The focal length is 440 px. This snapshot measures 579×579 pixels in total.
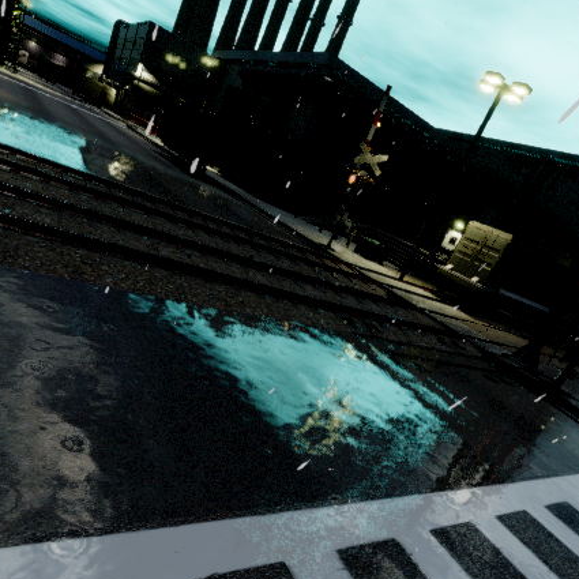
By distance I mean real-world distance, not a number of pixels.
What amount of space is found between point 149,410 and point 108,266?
152 inches

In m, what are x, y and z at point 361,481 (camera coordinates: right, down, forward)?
(0.82, 2.19, 4.76)

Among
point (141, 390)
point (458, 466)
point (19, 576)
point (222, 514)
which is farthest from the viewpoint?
point (458, 466)

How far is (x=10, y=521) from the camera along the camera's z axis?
2628mm

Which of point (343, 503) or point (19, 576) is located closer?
point (19, 576)

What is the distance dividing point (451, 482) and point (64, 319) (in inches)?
214

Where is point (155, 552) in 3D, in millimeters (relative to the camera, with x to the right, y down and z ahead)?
(-942, 1857, 2856)

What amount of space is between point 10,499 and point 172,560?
1189mm

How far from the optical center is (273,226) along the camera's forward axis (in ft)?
78.0

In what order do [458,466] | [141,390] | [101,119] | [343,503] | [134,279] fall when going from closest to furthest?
[343,503]
[141,390]
[458,466]
[134,279]
[101,119]

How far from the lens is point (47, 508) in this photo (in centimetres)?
282

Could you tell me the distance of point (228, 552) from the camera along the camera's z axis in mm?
3112

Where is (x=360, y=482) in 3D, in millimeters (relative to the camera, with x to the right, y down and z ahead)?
(794, 2187, 4728)

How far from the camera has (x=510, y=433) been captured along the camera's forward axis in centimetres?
849

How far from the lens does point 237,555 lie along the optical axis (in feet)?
10.2

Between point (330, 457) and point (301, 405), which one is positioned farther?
point (301, 405)

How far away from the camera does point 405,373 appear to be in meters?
9.25

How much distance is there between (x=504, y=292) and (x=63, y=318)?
22.5 m

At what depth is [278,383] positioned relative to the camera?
6224mm

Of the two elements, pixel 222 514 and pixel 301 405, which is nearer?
pixel 222 514

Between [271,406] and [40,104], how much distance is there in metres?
37.0

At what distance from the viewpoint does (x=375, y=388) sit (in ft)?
25.2

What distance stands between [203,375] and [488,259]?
2006cm
